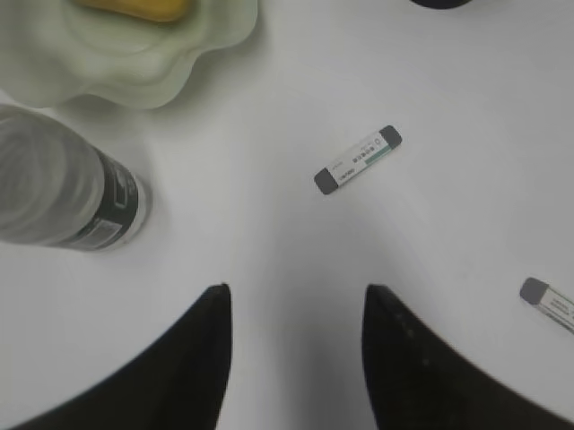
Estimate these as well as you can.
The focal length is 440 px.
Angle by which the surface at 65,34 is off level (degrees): 5°
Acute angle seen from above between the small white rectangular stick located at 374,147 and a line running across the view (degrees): 36°
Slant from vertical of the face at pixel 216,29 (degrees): 55°
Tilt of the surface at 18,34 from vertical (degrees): 42°
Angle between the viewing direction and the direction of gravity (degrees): 7°
